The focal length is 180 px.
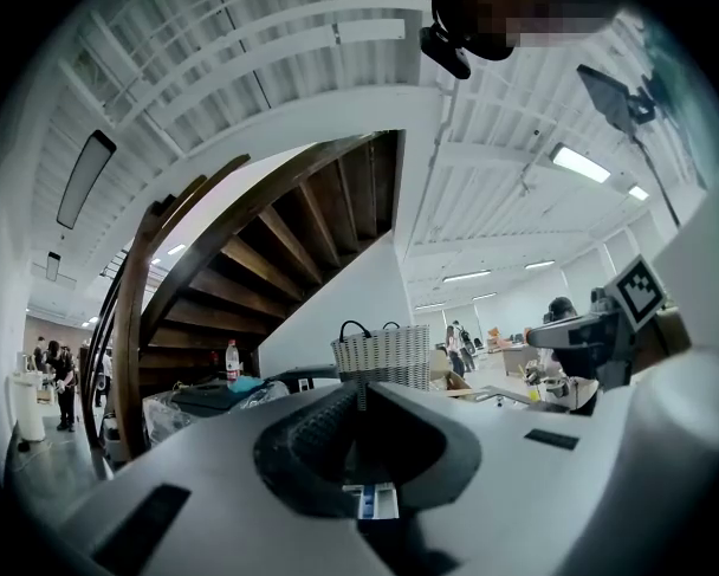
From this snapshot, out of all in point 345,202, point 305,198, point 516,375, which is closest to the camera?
point 305,198

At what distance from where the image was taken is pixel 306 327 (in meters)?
1.92

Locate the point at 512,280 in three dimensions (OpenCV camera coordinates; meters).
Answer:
(4.466, -0.234, 4.280)

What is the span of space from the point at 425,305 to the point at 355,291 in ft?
8.60

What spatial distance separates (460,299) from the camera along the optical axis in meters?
4.13

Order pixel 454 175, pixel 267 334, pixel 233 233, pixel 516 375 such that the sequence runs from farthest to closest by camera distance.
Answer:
pixel 516 375, pixel 267 334, pixel 454 175, pixel 233 233

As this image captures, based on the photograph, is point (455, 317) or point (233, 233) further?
point (455, 317)

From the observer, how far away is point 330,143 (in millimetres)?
896

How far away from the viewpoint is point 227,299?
3.565ft

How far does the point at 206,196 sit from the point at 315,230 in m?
0.79

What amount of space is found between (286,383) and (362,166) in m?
1.74

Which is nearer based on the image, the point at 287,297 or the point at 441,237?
the point at 287,297

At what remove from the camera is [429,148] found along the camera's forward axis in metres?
1.01

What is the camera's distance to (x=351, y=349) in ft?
2.10

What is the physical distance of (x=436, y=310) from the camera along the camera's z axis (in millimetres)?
4282

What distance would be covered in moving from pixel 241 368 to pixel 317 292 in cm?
133.7

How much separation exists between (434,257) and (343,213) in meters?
2.12

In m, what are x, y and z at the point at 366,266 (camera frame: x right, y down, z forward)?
(0.074, -0.244, 2.030)

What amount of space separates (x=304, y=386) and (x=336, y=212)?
1.39 metres

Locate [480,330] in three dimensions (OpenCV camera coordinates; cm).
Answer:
(336.4, 116.8, 432.4)

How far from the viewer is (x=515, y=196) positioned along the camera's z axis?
1.77 meters

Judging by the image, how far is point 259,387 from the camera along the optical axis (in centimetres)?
68.1

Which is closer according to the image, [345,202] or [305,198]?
[305,198]
